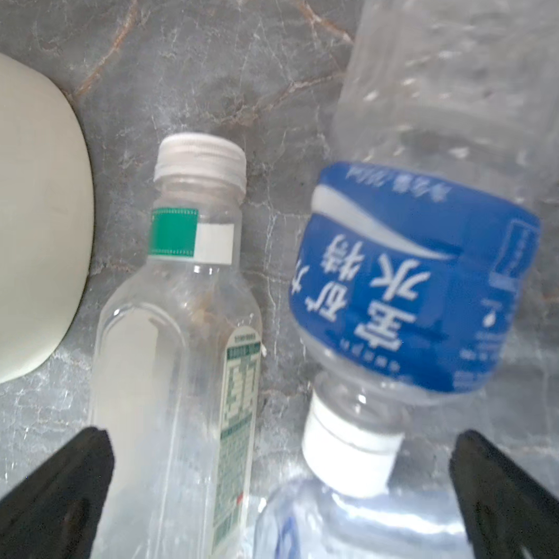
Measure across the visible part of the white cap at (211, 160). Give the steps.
Actual span ≈ 3.7 cm
Edges: (158, 154), (245, 165)
Apparent span = √((245 - 158)² + (165 - 154)²) = 88 px
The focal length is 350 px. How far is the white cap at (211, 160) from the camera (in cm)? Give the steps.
Depth = focal length × actual span / apparent span = 350 × 3.7 / 88 = 14.7 cm
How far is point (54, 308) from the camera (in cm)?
21.6
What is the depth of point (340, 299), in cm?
10.0
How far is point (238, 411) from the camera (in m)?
0.142
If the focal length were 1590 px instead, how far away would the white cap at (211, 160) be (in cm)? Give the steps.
Depth = focal length × actual span / apparent span = 1590 × 3.7 / 88 = 66.9 cm
